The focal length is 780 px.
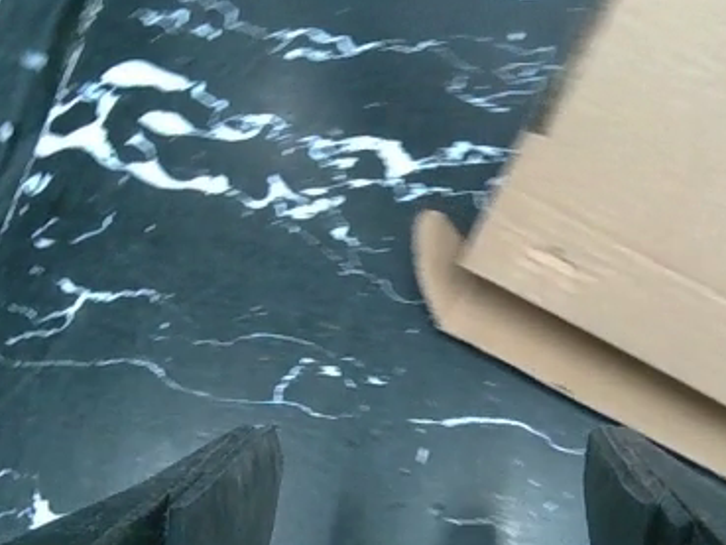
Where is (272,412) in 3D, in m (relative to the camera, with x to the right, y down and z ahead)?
(-0.025, 0.040, 0.222)

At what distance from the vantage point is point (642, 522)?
10.0 centimetres

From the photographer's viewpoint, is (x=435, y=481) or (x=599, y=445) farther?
(x=435, y=481)

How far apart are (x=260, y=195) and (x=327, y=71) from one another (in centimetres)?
5.0

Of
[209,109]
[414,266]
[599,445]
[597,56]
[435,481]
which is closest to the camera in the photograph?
[599,445]

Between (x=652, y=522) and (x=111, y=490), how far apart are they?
0.16 meters

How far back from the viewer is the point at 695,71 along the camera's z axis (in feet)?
0.61

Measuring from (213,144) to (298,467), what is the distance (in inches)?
4.17

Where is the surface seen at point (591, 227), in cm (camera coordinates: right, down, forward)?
(5.9, -1.2, 19.6)

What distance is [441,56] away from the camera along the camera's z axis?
27.1 cm

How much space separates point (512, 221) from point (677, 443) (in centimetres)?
8.1

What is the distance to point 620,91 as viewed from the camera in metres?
0.19

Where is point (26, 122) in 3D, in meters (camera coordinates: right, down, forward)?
(-0.103, -0.045, 0.260)

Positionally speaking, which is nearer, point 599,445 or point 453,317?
point 599,445

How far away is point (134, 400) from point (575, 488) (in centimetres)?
12.7

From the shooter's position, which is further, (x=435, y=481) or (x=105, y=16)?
(x=105, y=16)

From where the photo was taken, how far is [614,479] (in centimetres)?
11.7

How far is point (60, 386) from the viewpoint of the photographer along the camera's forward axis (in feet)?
0.74

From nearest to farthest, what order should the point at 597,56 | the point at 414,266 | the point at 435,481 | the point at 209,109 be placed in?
the point at 597,56 < the point at 435,481 < the point at 414,266 < the point at 209,109

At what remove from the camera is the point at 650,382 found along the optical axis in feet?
0.69

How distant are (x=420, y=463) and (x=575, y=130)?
100mm

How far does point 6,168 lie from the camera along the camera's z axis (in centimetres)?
25.4

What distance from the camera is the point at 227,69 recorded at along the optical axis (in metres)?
0.27
